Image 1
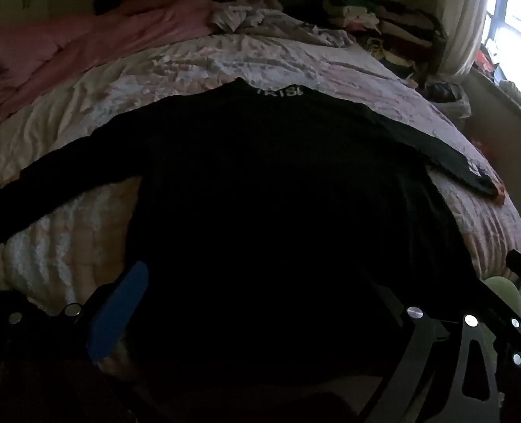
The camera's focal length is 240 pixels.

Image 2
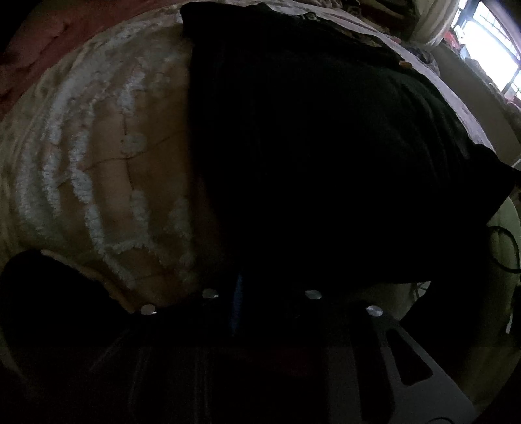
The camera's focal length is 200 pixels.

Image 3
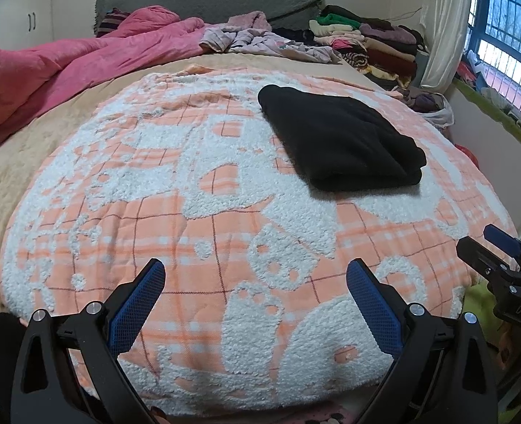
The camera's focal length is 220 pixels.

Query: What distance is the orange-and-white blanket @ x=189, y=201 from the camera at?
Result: Around 0.218 m.
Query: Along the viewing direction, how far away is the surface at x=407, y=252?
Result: Somewhere near 0.211 m.
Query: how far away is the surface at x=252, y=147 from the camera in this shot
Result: Approximately 0.299 m.
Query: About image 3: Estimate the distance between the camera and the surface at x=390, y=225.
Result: The depth is 0.231 m.
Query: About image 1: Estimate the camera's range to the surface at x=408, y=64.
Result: Estimated at 1.330 m.
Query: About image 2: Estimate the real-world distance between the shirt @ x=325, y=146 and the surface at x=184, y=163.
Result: My estimate is 0.084 m.
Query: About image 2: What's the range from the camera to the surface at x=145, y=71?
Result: 0.121 m or so.
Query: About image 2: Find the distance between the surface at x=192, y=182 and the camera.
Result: Looks like 0.107 m.
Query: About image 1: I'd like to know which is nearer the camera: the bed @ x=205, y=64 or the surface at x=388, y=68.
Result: Should be the bed @ x=205, y=64.
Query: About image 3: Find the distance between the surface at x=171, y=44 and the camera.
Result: Approximately 0.694 m.
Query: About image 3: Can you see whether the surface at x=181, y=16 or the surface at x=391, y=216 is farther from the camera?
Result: That would be the surface at x=181, y=16.
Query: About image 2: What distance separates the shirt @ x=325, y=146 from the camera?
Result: 0.114 m from the camera.
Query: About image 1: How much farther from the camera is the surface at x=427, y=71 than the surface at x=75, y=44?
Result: Depth difference is 0.777 m.
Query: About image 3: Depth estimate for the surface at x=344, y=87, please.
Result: I'd estimate 0.629 m.
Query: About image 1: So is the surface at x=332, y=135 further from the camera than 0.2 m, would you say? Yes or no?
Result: yes
